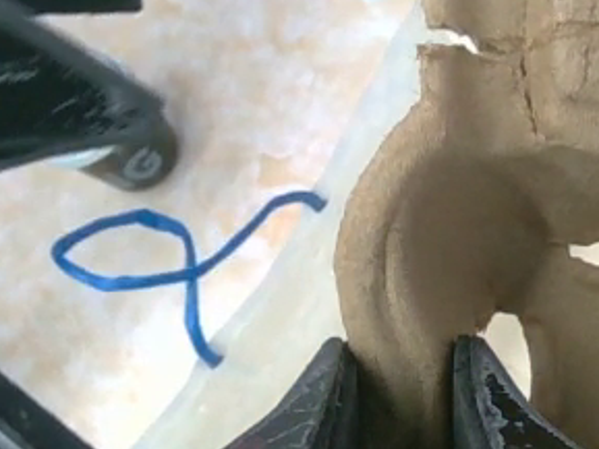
### What's the camera depth reading for the surface at (282,30)?
745 mm.

### Tell me which of the surface at (529,114) and the surface at (349,435) sits nearer to the lens.
The surface at (349,435).

### Where along the depth axis is the surface at (475,255), counting from the camera?
153 mm.

### How far apart are the surface at (529,114) and the surface at (112,253) in real space, point to point?
628 mm.

### Please tell me the depth of the surface at (444,377) as seen from the camera.
132 mm.

### Farther one, the surface at (483,19) or the surface at (112,253)?
The surface at (112,253).

### Give an estimate of the distance between the surface at (282,30) and the surface at (349,435).
672 mm.

### Let me check the distance from the surface at (444,377) to the surface at (483,19).
54 mm.

